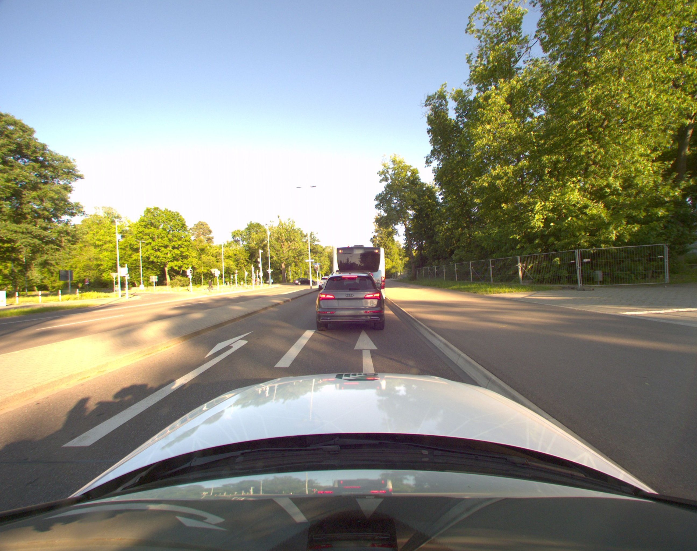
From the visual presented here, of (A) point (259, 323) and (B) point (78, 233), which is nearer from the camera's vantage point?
(A) point (259, 323)

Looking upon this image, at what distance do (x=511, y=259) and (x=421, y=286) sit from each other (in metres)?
8.21

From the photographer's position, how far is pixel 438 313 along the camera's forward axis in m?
8.58

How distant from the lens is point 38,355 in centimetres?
483

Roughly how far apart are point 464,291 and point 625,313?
9332 mm

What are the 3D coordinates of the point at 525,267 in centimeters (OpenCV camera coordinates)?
(1158, -46, 1750)

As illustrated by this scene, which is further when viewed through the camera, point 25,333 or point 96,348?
point 25,333

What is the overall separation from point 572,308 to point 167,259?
7896cm

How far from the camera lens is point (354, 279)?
22.8 ft

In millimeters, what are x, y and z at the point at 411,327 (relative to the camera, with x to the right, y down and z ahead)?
(1666, 1510, 7423)

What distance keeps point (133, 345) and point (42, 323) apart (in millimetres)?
8299

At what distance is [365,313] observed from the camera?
6.62 metres

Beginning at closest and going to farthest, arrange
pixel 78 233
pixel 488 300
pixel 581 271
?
pixel 488 300
pixel 581 271
pixel 78 233

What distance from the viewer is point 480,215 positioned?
22459 millimetres

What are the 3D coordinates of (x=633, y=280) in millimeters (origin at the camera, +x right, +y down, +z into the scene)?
(16378, 395, 15241)

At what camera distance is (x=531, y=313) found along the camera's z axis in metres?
7.62

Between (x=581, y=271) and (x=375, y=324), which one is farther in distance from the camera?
(x=581, y=271)

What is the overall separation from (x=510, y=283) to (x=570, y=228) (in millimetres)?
4447

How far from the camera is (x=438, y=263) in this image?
3596 centimetres

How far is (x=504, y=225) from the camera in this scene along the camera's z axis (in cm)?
2043

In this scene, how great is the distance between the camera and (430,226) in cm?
3978

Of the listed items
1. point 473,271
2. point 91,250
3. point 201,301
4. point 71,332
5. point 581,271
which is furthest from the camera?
point 91,250

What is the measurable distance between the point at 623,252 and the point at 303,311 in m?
16.0
